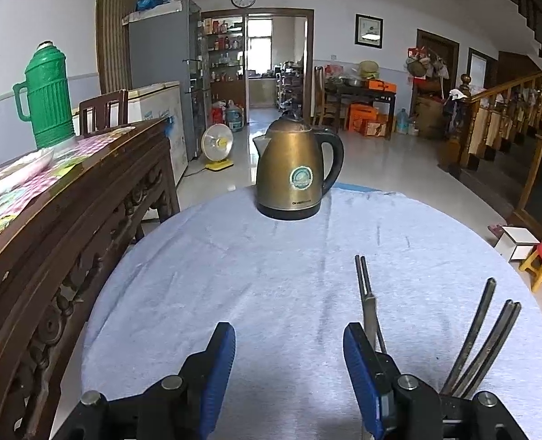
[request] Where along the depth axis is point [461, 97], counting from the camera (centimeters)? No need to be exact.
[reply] 228 cm
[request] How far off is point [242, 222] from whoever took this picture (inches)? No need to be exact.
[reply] 24 in
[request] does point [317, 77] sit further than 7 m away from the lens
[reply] No
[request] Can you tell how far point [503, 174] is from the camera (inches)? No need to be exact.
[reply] 86 in
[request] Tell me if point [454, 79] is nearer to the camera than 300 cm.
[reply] No
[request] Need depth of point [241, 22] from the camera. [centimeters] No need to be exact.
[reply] 369 cm
